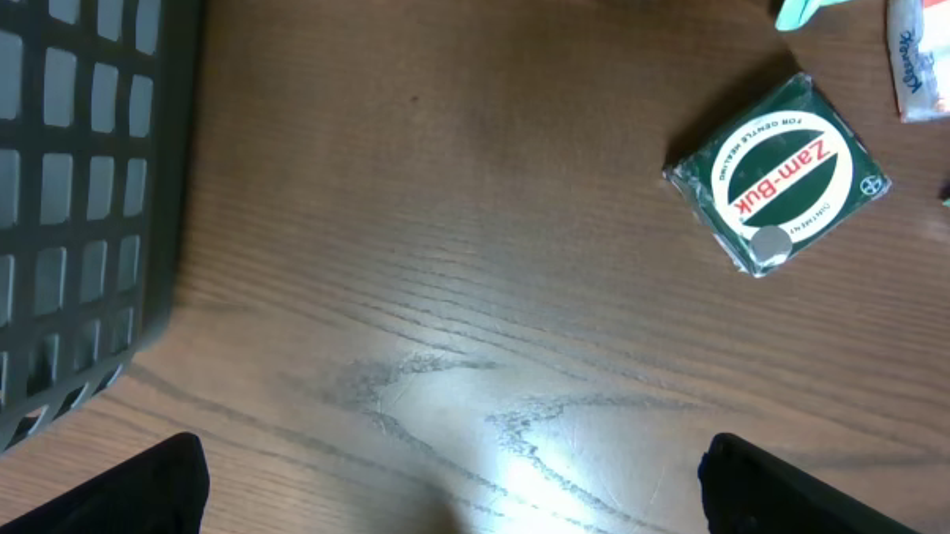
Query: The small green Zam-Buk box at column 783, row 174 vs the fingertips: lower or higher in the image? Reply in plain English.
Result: The small green Zam-Buk box at column 783, row 174 is higher in the image.
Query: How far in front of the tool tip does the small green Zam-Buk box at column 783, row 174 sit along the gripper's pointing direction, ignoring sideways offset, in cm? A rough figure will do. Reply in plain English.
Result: The fingertips would come level with the small green Zam-Buk box at column 783, row 174 after a forward move of 14 cm.
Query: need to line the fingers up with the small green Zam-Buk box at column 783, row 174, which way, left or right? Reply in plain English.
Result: Measured against the claw, the small green Zam-Buk box at column 783, row 174 lies right.
